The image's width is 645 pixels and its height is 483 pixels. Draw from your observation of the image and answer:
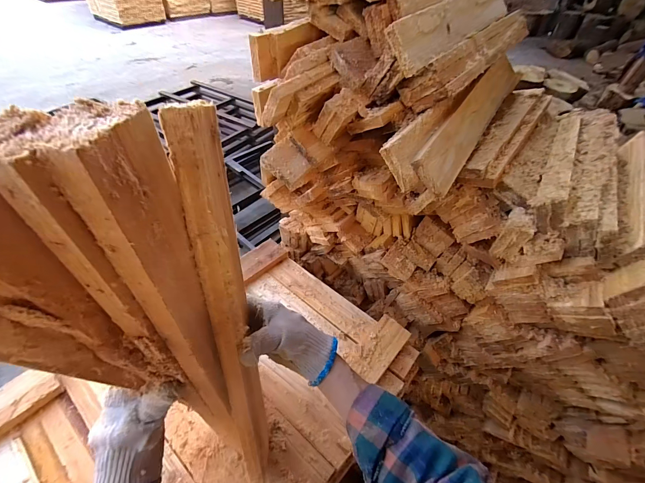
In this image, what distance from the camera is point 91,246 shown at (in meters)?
0.183

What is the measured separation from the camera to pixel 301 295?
0.729 metres

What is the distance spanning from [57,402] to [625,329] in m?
0.946

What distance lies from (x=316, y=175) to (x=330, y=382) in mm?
433

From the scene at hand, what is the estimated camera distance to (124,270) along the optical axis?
201 millimetres

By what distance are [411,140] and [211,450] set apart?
0.582 m

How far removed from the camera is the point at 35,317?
0.181 meters

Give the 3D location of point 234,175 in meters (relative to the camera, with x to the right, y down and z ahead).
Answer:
(-0.808, -0.608, 2.743)

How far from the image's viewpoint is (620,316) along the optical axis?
433 millimetres

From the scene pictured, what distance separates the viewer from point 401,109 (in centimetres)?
51.3

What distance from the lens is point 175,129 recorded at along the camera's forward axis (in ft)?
0.705

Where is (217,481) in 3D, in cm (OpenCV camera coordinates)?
(-16.0, 36.5, 45.0)

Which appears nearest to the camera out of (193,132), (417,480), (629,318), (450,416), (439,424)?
(193,132)

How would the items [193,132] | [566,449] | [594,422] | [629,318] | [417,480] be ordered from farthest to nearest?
[566,449] > [594,422] > [629,318] > [417,480] > [193,132]

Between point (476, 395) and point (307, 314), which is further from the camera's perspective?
point (476, 395)

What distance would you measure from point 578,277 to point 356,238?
439 mm

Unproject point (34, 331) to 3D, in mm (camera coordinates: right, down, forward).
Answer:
(-192, 60, 202)

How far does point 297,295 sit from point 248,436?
37.2 centimetres

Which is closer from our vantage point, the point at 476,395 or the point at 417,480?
the point at 417,480

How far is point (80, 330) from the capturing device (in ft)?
0.692

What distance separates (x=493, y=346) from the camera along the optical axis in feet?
2.232

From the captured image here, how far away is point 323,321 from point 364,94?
0.480 metres

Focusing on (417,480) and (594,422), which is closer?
(417,480)
